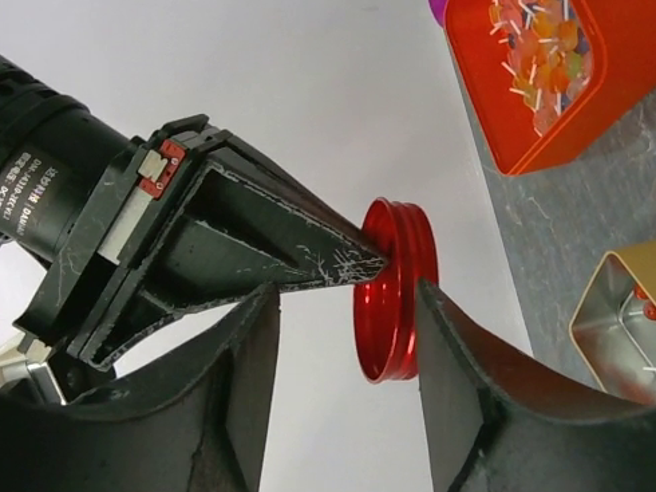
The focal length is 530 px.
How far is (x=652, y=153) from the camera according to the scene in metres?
0.351

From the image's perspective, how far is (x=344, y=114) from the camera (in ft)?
2.190

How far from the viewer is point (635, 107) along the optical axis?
0.356 m

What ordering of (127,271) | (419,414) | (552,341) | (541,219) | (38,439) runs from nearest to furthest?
1. (38,439)
2. (127,271)
3. (541,219)
4. (552,341)
5. (419,414)

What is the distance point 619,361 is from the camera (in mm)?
411

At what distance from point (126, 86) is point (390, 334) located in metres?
0.593

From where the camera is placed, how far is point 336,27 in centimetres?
67.4

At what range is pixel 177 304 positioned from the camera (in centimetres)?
20.7

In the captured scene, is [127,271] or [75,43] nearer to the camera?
[127,271]

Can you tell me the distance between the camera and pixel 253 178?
0.624 ft

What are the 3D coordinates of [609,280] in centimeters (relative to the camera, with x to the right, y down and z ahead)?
(21.2, 2.6, 38.3)

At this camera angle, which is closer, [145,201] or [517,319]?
[145,201]

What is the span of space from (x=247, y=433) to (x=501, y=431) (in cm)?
5.3

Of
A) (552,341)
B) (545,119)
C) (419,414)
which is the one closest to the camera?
(545,119)

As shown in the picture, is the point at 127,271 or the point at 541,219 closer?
the point at 127,271

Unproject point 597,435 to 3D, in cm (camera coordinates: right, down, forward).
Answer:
(2.3, 1.6, 4.3)

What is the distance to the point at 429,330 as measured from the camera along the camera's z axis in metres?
0.117

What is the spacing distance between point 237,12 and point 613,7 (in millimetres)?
495

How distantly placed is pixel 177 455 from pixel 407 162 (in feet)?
2.069

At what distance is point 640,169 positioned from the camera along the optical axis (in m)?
0.366

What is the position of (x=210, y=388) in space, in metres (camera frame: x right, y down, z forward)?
(-0.017, 0.021, 0.078)

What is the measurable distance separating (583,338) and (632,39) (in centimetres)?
23.6

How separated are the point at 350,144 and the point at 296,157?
0.231 feet
